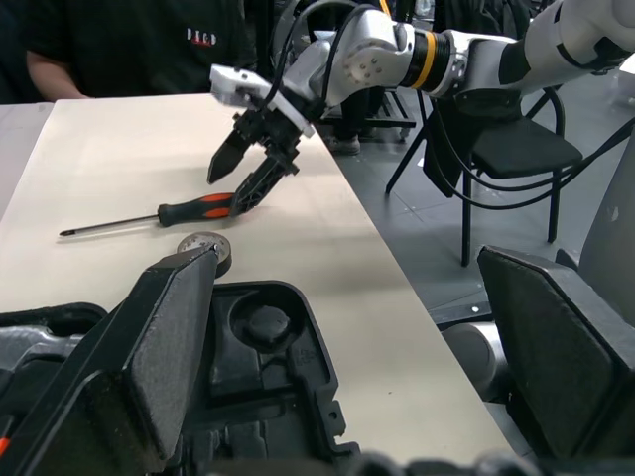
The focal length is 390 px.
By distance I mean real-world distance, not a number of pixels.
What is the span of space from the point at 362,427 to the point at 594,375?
0.231 metres

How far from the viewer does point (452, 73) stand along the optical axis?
0.383 meters

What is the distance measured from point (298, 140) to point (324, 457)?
28.5cm

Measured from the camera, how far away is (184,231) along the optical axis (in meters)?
0.398

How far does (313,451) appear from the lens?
0.241m

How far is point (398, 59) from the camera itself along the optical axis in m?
0.361

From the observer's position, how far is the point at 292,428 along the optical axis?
9.93 inches

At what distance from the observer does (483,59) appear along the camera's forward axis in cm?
37.4

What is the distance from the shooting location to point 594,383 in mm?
62

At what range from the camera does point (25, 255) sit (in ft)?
1.171

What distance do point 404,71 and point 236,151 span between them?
0.612 feet

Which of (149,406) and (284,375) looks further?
(284,375)

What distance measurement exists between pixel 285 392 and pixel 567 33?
343 millimetres

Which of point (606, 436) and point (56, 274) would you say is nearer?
point (606, 436)

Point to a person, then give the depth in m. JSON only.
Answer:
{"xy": [130, 45], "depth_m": 0.829}

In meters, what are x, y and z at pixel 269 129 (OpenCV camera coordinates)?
(-0.049, -0.108, 0.386)

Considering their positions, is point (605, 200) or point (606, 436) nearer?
point (606, 436)

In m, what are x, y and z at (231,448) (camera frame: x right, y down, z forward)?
(-0.052, 0.124, 0.229)
